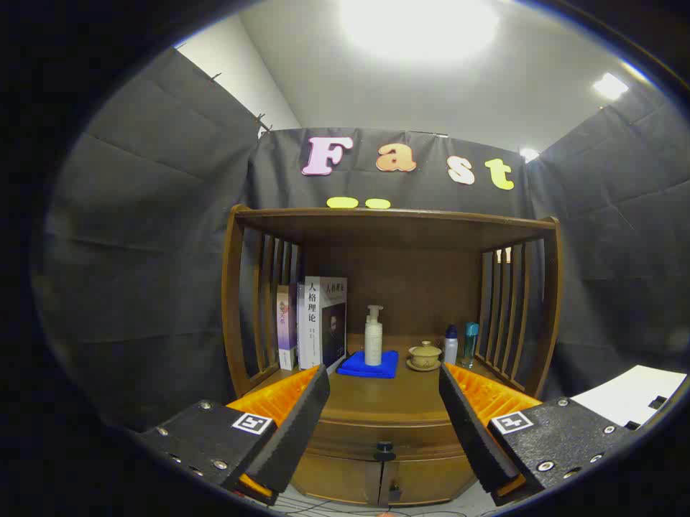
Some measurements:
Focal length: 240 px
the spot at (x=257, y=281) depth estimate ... 0.45 metres
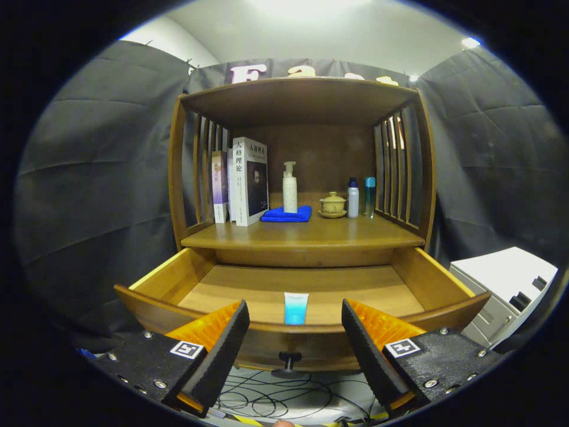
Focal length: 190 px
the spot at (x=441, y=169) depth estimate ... 0.89 metres
